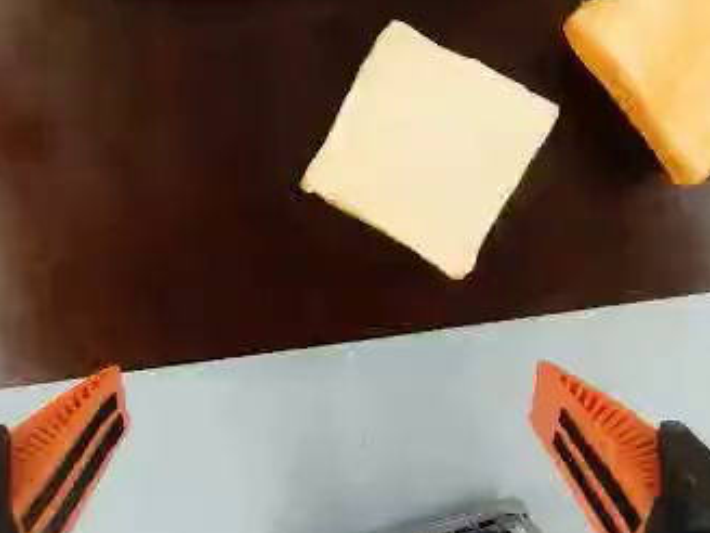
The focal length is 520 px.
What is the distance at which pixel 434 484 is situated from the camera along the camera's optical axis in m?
1.073

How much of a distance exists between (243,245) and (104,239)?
87 mm

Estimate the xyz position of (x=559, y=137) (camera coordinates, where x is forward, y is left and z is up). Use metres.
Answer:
(0.315, -0.121, 0.076)

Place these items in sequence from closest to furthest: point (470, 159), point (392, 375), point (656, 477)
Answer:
point (656, 477) < point (470, 159) < point (392, 375)

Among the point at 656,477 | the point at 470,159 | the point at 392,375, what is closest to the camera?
the point at 656,477

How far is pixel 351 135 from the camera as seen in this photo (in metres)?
0.296

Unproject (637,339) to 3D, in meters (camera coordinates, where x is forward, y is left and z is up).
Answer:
(1.058, -0.561, -0.146)

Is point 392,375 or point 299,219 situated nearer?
point 299,219

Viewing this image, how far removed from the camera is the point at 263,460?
106.8 centimetres

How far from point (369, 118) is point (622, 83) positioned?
0.133 meters

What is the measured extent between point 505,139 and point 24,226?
296 millimetres

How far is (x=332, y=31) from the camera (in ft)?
1.022

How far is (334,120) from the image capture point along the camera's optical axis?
313mm

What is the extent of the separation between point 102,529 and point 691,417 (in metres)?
1.260

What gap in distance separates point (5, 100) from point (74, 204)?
7.9 centimetres

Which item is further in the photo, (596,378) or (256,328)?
(596,378)

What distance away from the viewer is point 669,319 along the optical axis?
1.056m

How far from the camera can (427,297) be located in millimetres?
316

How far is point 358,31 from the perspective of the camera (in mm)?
312

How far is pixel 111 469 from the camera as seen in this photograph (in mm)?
1068

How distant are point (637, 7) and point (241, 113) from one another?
223 mm

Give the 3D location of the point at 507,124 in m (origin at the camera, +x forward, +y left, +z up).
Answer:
(0.296, -0.085, 0.079)

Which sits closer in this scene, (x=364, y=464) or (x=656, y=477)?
(x=656, y=477)
